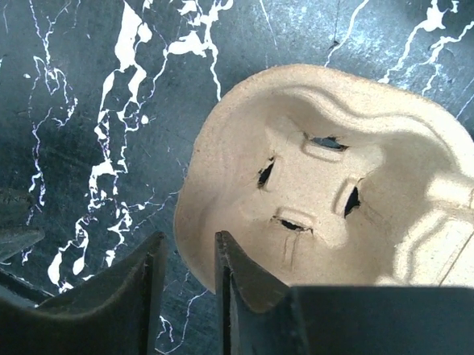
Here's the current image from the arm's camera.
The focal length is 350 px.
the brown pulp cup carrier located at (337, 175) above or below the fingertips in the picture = Above.
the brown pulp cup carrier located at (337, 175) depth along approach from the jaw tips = 3.5 centimeters.
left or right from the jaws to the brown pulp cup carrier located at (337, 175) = Right.
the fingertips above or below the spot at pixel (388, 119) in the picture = Below.
